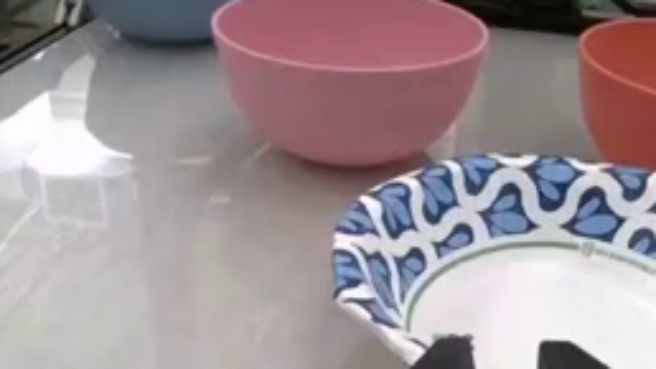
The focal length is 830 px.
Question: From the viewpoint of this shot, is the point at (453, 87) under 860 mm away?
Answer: yes

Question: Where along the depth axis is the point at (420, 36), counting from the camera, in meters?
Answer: I'd estimate 0.561 m.

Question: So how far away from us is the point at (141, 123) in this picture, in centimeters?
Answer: Roughly 53.4 cm from the viewpoint.

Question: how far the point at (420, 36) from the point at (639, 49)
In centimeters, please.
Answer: Roughly 14.9 cm in a straight line.

